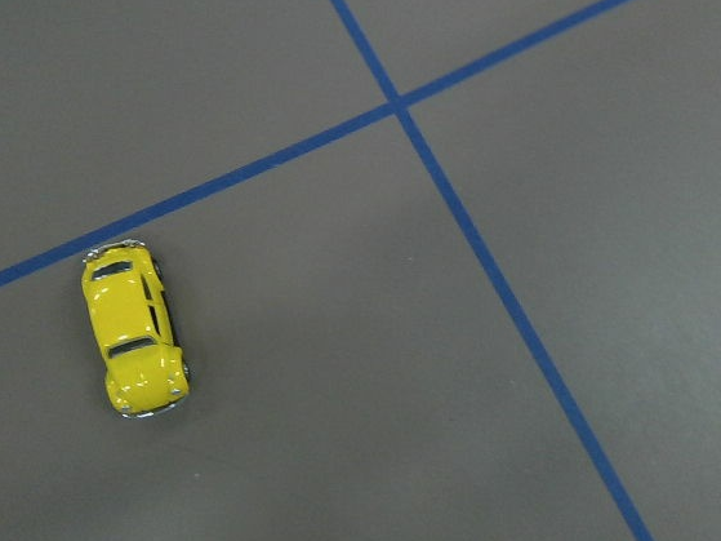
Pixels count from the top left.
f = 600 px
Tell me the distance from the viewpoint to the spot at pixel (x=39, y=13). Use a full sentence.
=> Relative to the camera, the spot at pixel (x=39, y=13) sits at a depth of 438 millimetres.
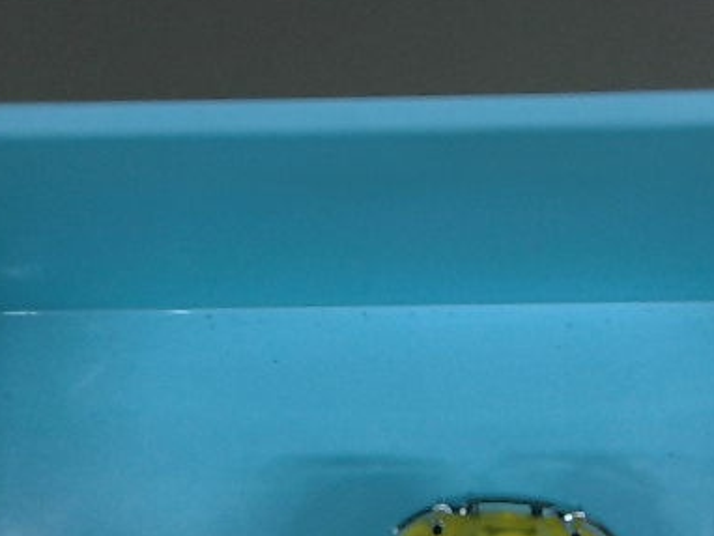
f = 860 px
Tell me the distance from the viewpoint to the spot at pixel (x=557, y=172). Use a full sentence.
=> Relative to the camera, the spot at pixel (x=557, y=172) sits at a depth of 120 millimetres.
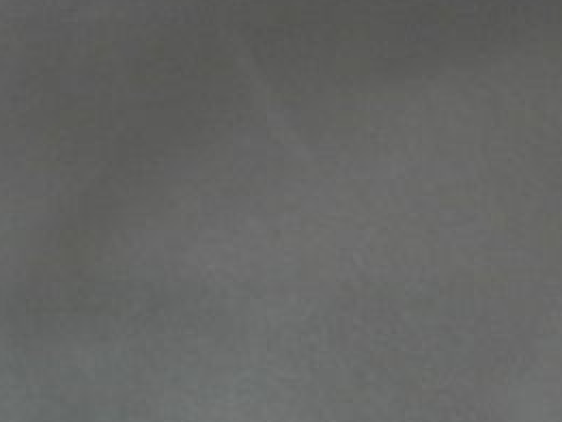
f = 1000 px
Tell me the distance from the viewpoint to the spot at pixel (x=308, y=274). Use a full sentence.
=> Relative to the camera, the spot at pixel (x=308, y=274) sits at a depth of 125 millimetres.
